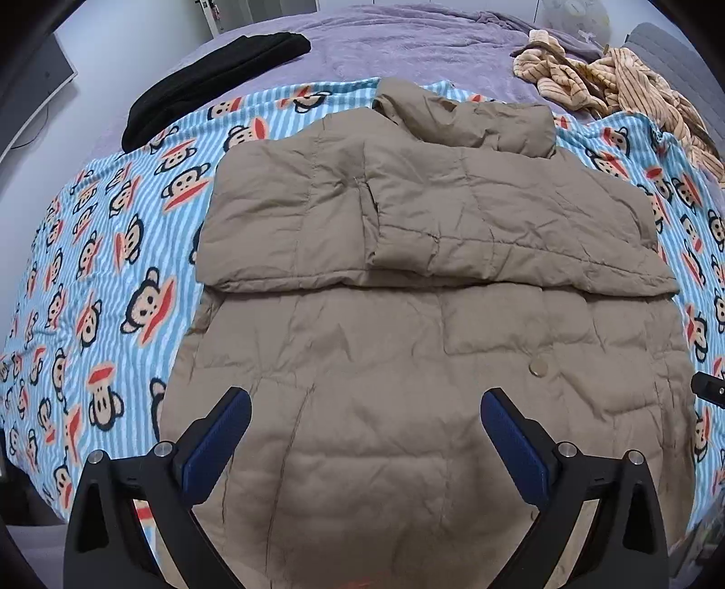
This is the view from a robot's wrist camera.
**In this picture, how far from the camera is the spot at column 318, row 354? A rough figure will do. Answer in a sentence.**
The distance between the lens and the spot at column 318, row 354 is 181 mm.

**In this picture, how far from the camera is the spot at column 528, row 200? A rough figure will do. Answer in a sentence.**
The distance between the lens and the spot at column 528, row 200 is 204 mm.

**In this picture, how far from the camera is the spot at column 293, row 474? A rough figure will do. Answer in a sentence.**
The distance between the lens and the spot at column 293, row 474 is 145 mm.

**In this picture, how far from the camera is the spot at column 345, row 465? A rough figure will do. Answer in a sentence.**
The distance between the lens and the spot at column 345, row 465 is 144 mm.

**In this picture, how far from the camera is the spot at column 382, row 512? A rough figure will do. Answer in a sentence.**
The distance between the lens and the spot at column 382, row 512 is 132 mm.

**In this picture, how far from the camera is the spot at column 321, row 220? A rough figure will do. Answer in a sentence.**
The distance between the lens and the spot at column 321, row 220 is 211 mm.

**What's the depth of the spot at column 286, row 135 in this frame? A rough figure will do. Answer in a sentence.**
The distance between the camera and the spot at column 286, row 135 comes out to 304 mm.

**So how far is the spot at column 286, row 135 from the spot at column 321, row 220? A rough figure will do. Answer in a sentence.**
The distance from the spot at column 286, row 135 to the spot at column 321, row 220 is 197 mm.

